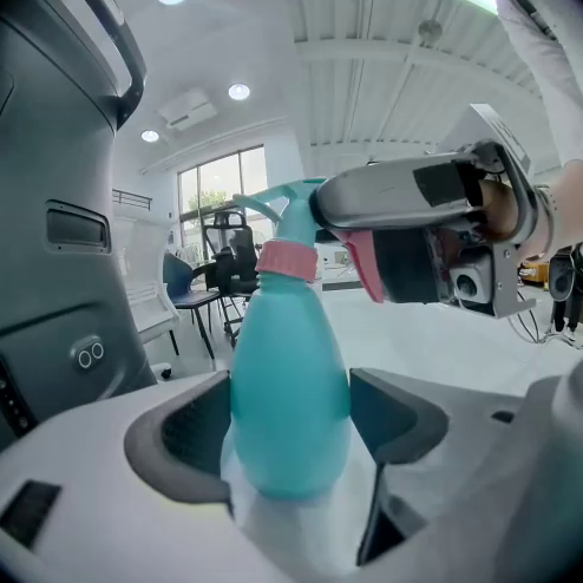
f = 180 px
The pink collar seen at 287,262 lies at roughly 9 cm from the camera.
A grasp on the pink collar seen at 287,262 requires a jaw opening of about 2 cm.
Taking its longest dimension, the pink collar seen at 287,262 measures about 3 cm.
